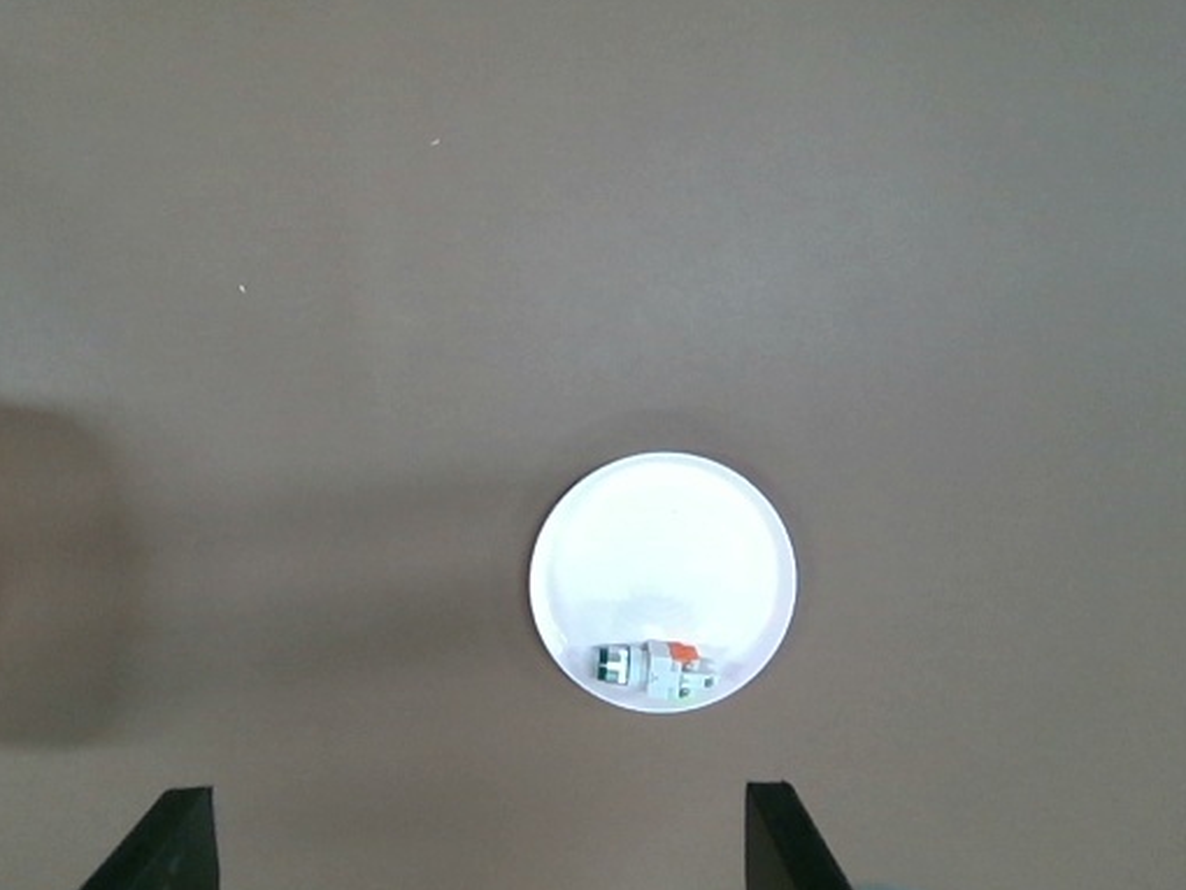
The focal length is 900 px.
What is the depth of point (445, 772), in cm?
66.0
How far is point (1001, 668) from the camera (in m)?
0.642
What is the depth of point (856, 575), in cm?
63.7
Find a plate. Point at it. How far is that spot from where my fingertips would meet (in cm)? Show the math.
Where the fingertips would meet: pixel (480, 798), depth ≈ 16.4 cm
Plate: pixel (661, 549), depth ≈ 63.5 cm
Forward = object depth − fingertip depth = 63.5 − 16.4 = 47.1 cm
Right of the fingertips ≈ 9.7 cm
Down from the fingertips ≈ -0.4 cm
Straight-line distance = √(forward² + right² + down²) = √(47.1² + 9.7² + (-0.4)²) = 48.1 cm
